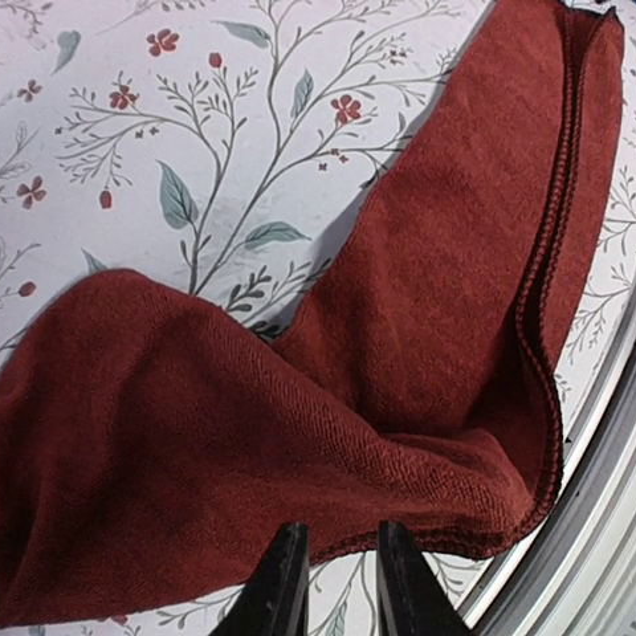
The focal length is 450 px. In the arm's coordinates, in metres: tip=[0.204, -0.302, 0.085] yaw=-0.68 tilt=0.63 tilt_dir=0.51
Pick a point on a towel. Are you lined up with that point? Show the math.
Towel: pixel (143, 443)
Going straight down, the gripper lands at: (304, 487)
Offset right in the image ≈ -0.056 m
Offset up in the image ≈ 0.012 m
Image right, in the arm's axes = (cos(yaw), sin(yaw)) = (cos(-0.68), sin(-0.68)) = (0.778, -0.629)
Image up, in the arm's axes = (-sin(yaw), cos(yaw)) = (0.629, 0.778)
Move = offset right × image right + offset up × image up = -0.056 × (0.778, -0.629) + 0.012 × (0.629, 0.778) = (-0.036, 0.045) m
Target = tip + move = (0.204, -0.302) + (-0.036, 0.045) = (0.168, -0.257) m
Length of the move = √((-0.036)² + 0.045²) = 0.058 m
Lined up (within 0.02 m)? 0.058 ≥ 0.02, so no
